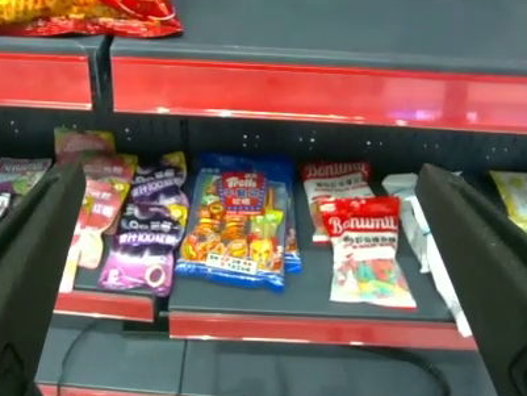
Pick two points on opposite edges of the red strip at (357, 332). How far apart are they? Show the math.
Actual size ~ 37.5 cm
Opposite edges: (169, 324), (463, 337)
Size in the image = sqrt((463 - 169)**2 + (337 - 324)**2) = 294 px
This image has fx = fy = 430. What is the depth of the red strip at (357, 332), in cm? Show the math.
Distance from the camera = focal length * actual size / size in the image = 430 * 37.5 / 294 = 54.8 cm
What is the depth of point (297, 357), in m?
0.861
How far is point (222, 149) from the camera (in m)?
0.692
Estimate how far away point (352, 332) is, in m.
0.550
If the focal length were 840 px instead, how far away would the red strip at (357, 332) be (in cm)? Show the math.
Distance from the camera = focal length * actual size / size in the image = 840 * 37.5 / 294 = 107.1 cm
